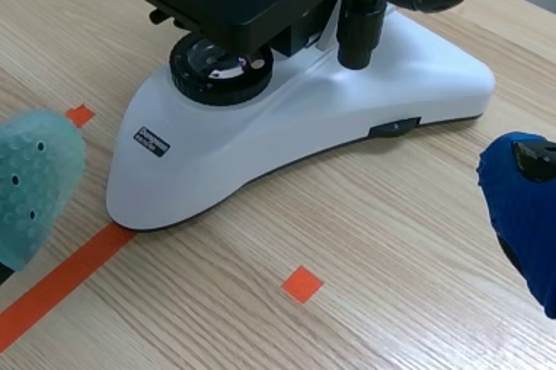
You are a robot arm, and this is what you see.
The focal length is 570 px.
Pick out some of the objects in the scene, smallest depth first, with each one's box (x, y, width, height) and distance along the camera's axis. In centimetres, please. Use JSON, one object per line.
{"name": "orange tape square", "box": [282, 267, 41, 36], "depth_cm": 35.6}
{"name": "orange tape square", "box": [65, 105, 30, 23], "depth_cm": 42.6}

